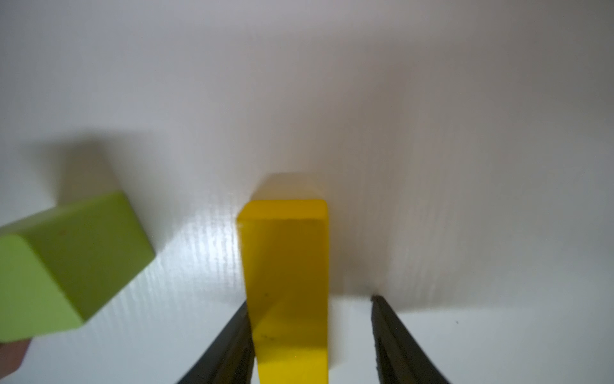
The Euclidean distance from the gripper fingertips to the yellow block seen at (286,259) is 4.0 centimeters.
